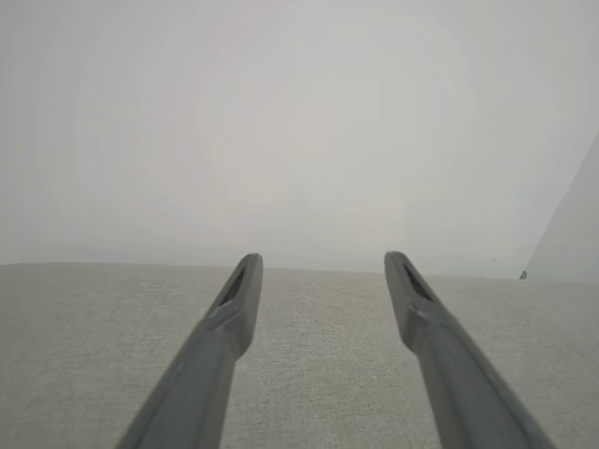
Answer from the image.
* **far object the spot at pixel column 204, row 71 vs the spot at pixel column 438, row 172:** the spot at pixel column 438, row 172
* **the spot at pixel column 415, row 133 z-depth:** 50 cm
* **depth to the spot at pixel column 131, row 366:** 26 cm
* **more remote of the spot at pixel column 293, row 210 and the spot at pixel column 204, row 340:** the spot at pixel column 293, row 210
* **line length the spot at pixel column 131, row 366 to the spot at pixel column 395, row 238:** 48 cm
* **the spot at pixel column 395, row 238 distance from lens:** 60 cm
